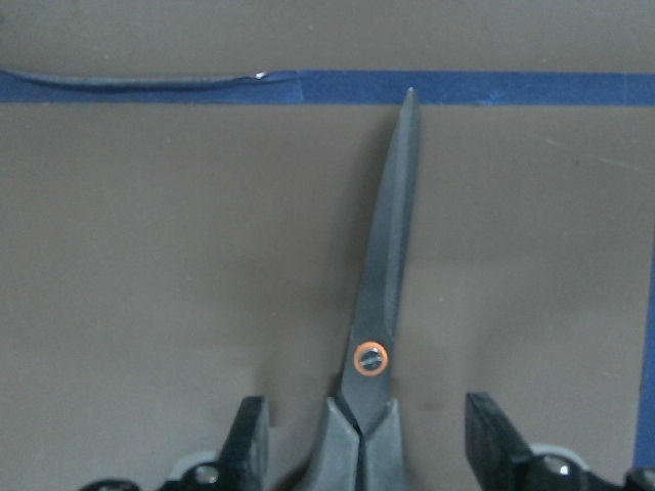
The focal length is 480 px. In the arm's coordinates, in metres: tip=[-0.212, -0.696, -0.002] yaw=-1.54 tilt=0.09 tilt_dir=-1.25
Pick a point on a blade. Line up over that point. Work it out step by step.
Blade: at (362, 398)
Where the gripper would land: (364, 416)
Offset right in the image ≈ -0.002 m
Offset up in the image ≈ 0.011 m
Image right, in the arm's axes = (cos(yaw), sin(yaw)) = (cos(-1.54), sin(-1.54)) = (0.031, -1.000)
Image up, in the arm's axes = (-sin(yaw), cos(yaw)) = (1.000, 0.031)
Move = offset right · image right + offset up · image up = -0.002 · (0.031, -1.000) + 0.011 · (1.000, 0.031) = (0.011, 0.002) m
Goal = tip + move = (-0.212, -0.696) + (0.011, 0.002) = (-0.201, -0.694) m
Length of the move = √(0.011² + 0.002²) = 0.011 m
Lined up before moving (within 0.02 m)? 0.011 < 0.02, so yes
